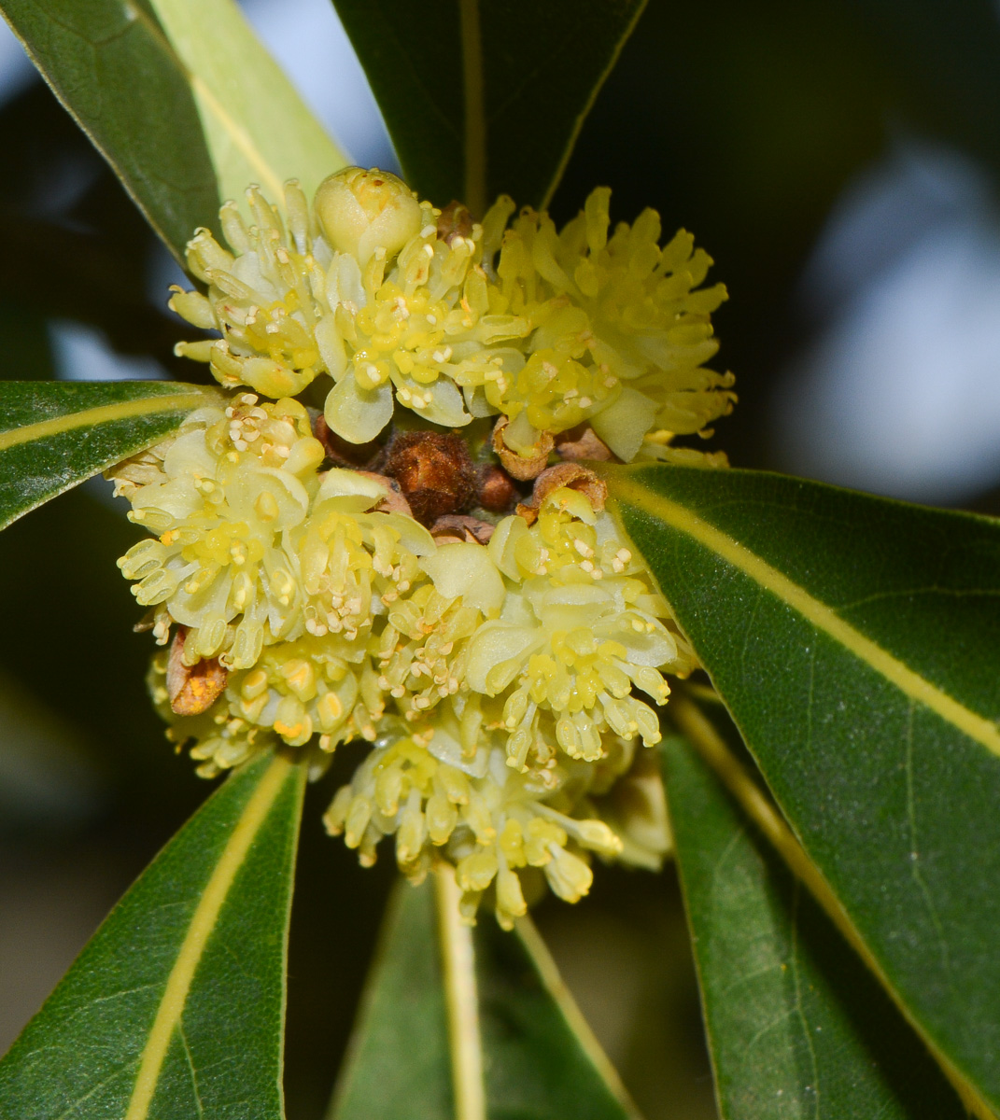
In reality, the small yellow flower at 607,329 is 1.1 centimetres wide.
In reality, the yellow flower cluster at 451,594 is 2.6 centimetres wide.
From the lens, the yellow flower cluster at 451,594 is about 6.7 centimetres away.
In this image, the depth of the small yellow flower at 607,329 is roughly 7.0 centimetres.
